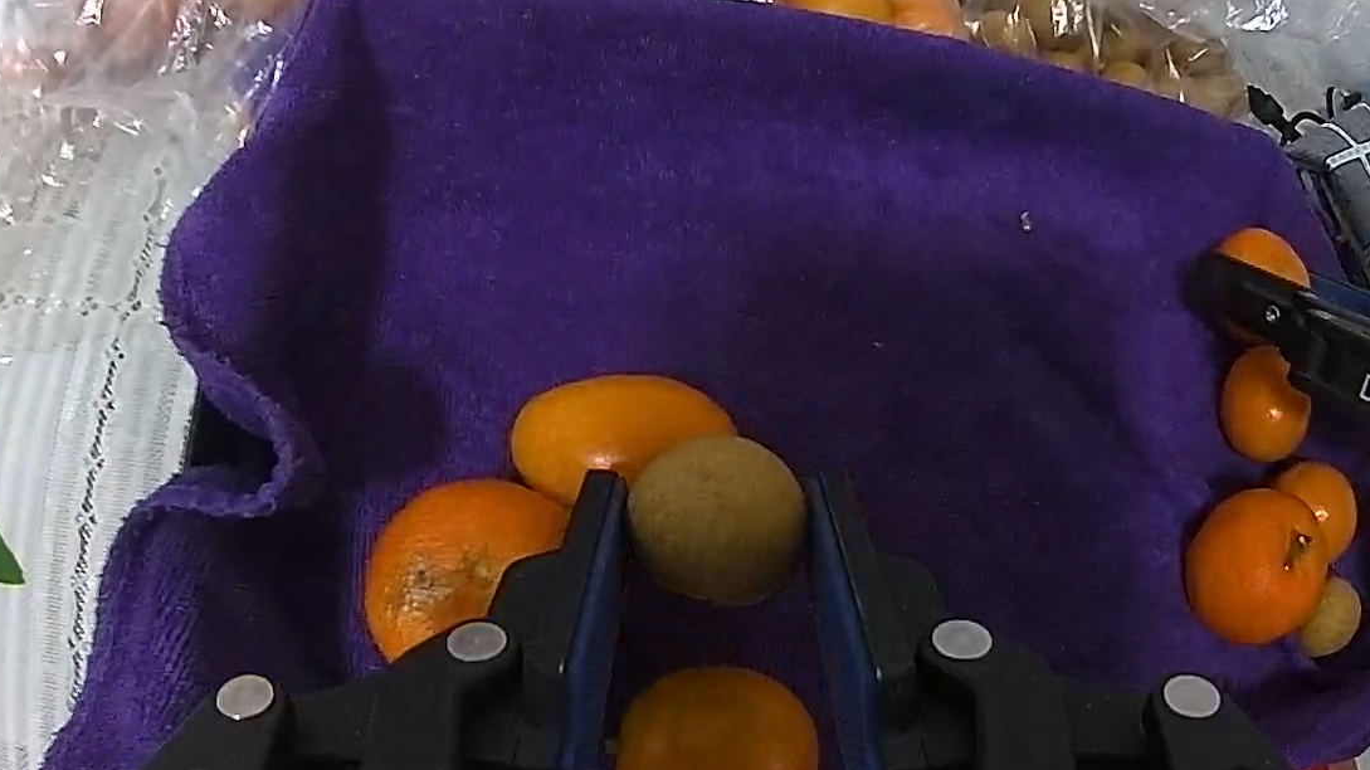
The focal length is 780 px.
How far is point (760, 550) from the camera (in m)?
0.107
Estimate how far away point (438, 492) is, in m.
0.119
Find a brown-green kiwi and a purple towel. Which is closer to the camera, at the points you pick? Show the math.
Brown-green kiwi: pixel (716, 520), depth ≈ 10.7 cm
Purple towel: pixel (727, 230), depth ≈ 19.2 cm
Depths: 10.7 < 19.2
Answer: brown-green kiwi
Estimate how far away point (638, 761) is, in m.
0.106
